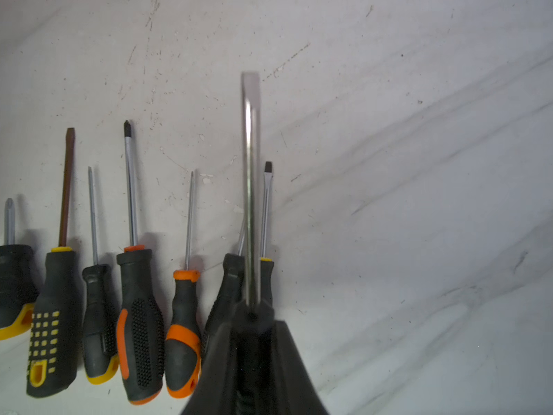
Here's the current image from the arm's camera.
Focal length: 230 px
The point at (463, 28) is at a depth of 22.8 cm.
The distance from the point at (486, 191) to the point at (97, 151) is 33.0 cm.
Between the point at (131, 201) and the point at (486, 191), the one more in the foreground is the point at (131, 201).
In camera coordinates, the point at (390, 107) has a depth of 21.3 cm.
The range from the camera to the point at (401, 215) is 20.3 cm.
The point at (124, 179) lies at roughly 18.6 cm from the camera.
